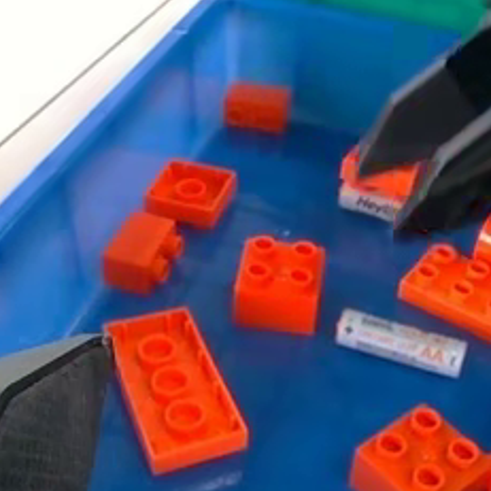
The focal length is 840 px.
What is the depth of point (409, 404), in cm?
27.6
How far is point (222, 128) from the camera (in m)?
0.398
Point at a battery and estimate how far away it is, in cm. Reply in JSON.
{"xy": [402, 345], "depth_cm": 28.5}
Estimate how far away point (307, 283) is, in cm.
28.7
